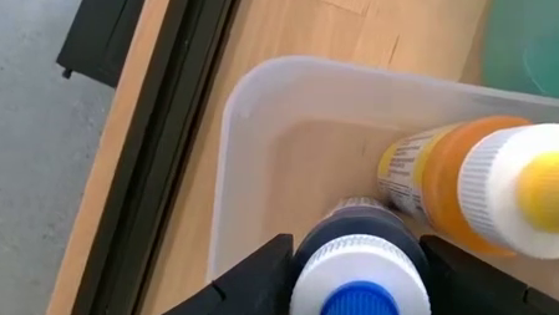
- How far away from the viewer does the blue cap at column 357, row 296 sit?
- 7.2 cm
- Give me the range from the camera to the yellow cap at column 501, row 184.
- 7.4 cm
- From the camera, how far is the spot at column 171, row 283?
- 17.2 cm
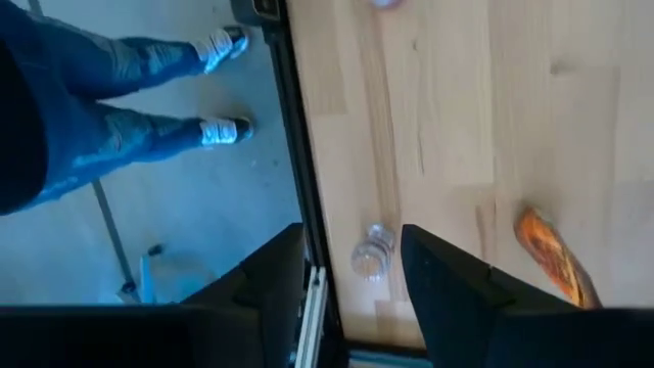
- How far away from the viewer does the spot at column 112, row 231 sit?
- 189.1 cm
- Give me the range from the camera to the spot at column 331, row 339.
- 43.3 cm
- From the camera, how far is the spot at column 623, row 316?
- 3.6 cm
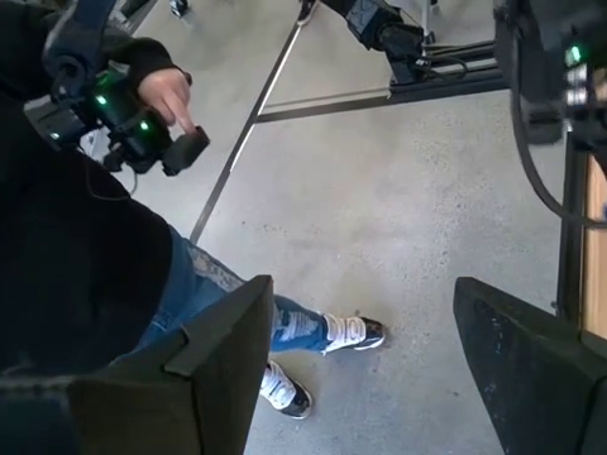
- How far away from the viewer does the person at column 41, row 215 sit?
- 44.3 cm
- Give me the range from the camera to the spot at column 287, row 422.
- 137.3 cm
- From the camera, how far is the spot at column 338, row 44?
- 246.6 cm
